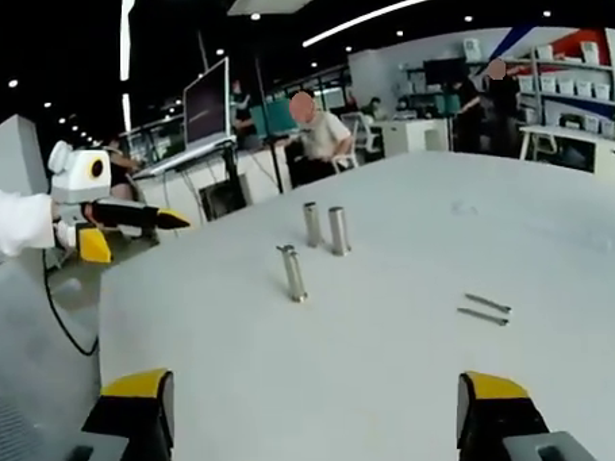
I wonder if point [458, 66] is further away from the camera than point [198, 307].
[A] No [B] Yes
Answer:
B
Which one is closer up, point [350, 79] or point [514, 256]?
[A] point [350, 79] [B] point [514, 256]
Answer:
B
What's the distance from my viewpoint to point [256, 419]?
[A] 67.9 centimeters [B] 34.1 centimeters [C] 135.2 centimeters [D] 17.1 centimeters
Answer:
D
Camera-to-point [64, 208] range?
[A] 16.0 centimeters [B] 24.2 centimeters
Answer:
B
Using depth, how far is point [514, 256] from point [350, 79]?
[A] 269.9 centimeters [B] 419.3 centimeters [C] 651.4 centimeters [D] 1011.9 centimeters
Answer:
C
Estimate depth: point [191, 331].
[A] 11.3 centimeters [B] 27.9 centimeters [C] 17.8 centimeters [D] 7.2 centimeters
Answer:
B
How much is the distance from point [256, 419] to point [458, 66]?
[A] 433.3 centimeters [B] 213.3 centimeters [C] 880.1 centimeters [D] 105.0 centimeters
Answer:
A
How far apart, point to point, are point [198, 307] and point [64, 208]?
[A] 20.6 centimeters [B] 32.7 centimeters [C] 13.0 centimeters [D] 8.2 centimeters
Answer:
A
